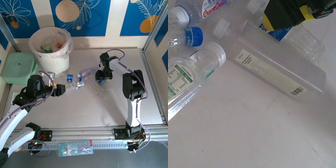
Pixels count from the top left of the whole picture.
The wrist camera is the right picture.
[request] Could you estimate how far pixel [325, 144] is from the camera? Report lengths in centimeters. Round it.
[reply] I'd estimate 42 cm.
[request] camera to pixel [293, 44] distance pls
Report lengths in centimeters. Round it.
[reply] I'd say 48 cm.
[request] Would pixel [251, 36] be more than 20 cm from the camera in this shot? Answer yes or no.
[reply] yes
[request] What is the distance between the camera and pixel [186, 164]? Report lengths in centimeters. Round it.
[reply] Close to 30 cm.
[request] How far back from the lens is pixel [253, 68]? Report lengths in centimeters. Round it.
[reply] 39 cm.
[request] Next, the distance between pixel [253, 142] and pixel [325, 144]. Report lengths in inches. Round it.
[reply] Around 6 in, point to point.
